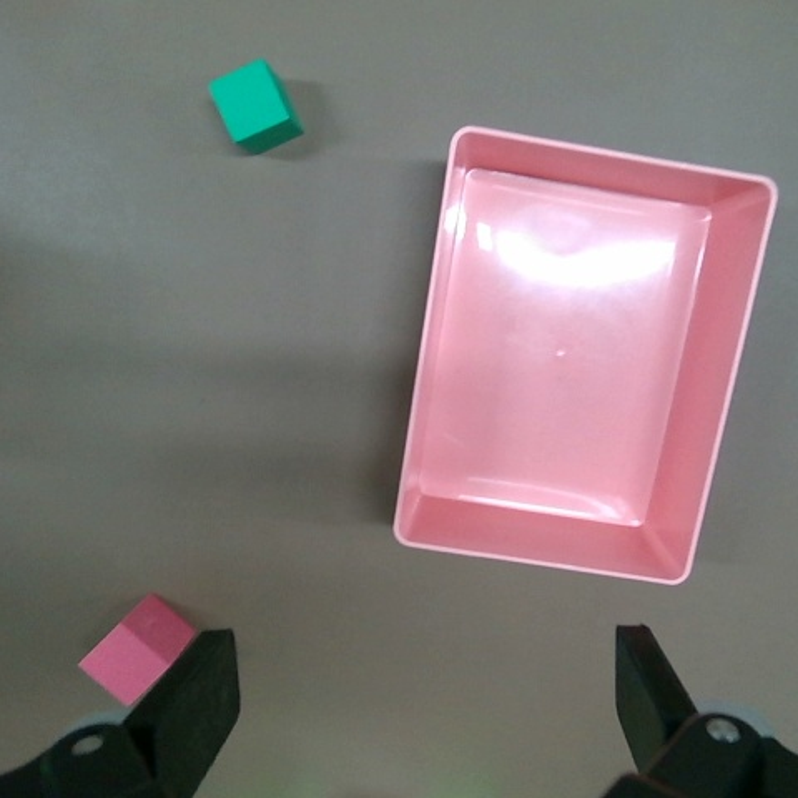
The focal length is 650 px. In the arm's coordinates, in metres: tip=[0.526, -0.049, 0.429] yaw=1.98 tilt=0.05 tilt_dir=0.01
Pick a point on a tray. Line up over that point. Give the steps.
Tray: at (584, 366)
Spot straight below the gripper: (462, 389)
Offset right in the image ≈ 0.110 m
Offset up in the image ≈ 0.021 m
Image right, in the arm's axes = (cos(yaw), sin(yaw)) = (cos(1.98), sin(1.98)) = (-0.398, 0.917)
Image up, in the arm's axes = (-sin(yaw), cos(yaw)) = (-0.917, -0.398)
Move = offset right × image right + offset up × image up = 0.110 × (-0.398, 0.917) + 0.021 × (-0.917, -0.398) = (-0.063, 0.093) m
Goal = tip + move = (0.526, -0.049) + (-0.063, 0.093) = (0.463, 0.044) m
Distance to move = √((-0.063)² + 0.093²) = 0.112 m
Lined up to begin with (within 0.02 m)? 0.112 ≥ 0.02, so no
